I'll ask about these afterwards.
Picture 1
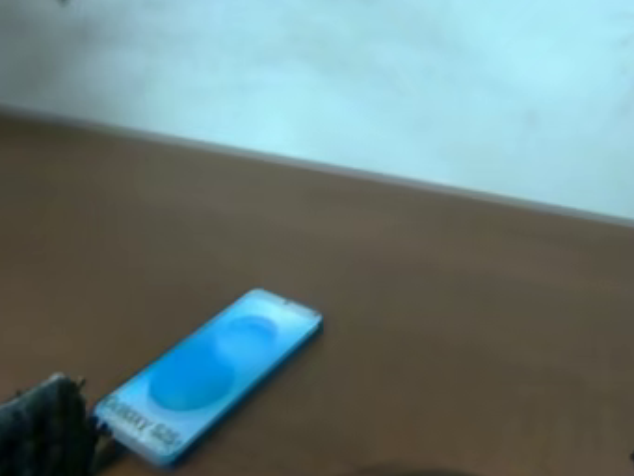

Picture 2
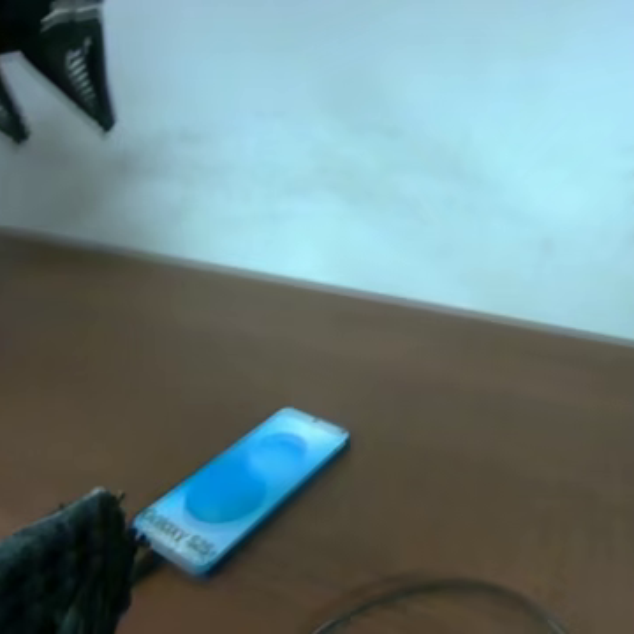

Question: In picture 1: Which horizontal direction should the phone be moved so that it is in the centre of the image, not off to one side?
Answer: right

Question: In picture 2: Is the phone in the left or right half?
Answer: left

